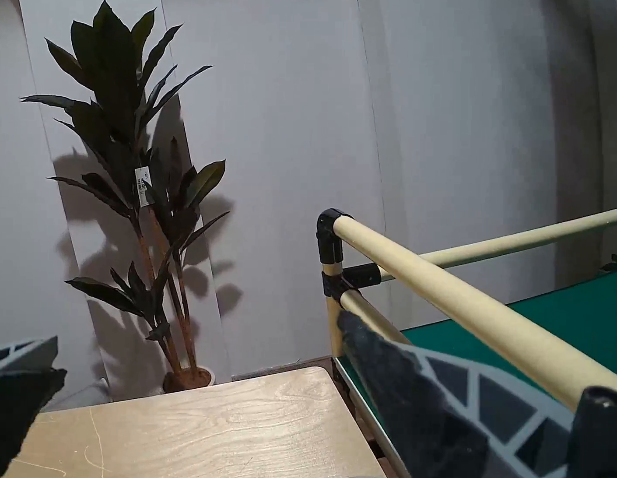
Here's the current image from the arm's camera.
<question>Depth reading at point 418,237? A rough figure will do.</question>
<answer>about 2.1 meters</answer>
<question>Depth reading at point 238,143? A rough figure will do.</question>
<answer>about 1.9 meters</answer>
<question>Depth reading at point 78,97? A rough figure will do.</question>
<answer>about 1.5 meters</answer>
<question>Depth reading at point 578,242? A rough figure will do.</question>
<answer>about 2.6 meters</answer>
